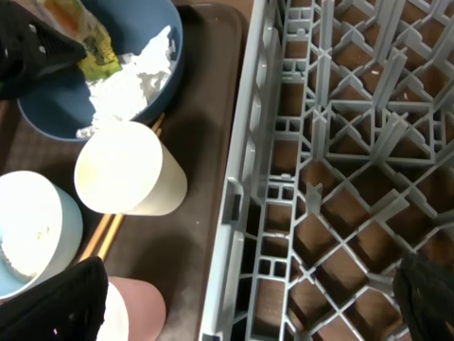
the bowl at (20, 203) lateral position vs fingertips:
Left by 9.4 in.
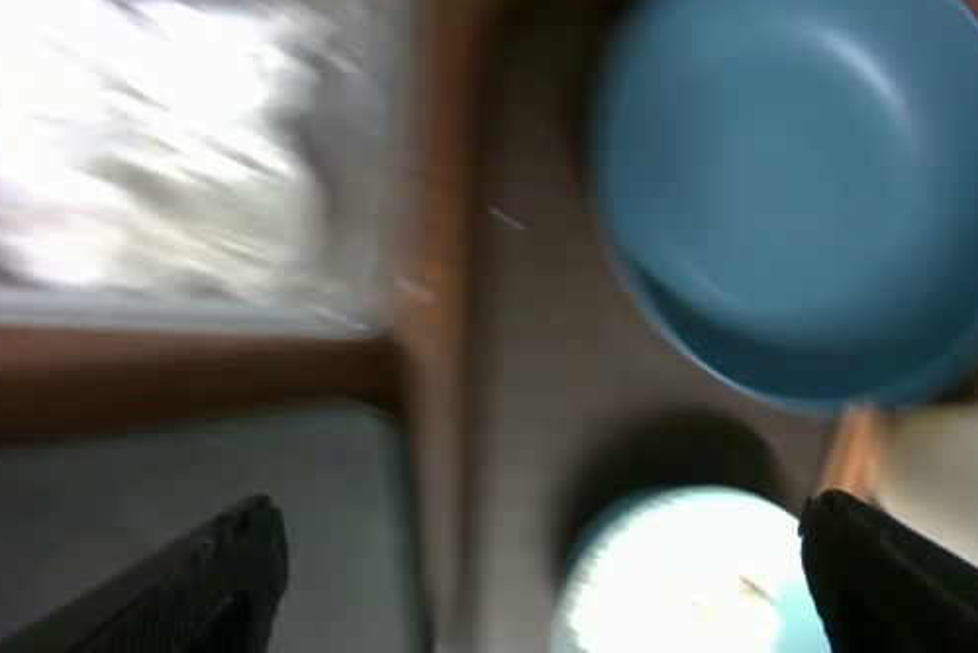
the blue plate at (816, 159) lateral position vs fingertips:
Right by 5.3 in.
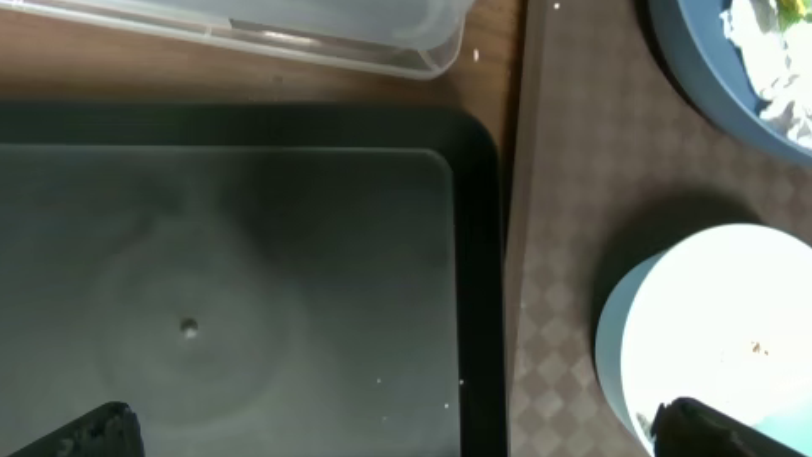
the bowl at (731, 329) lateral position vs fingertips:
Right by 6.5 in.
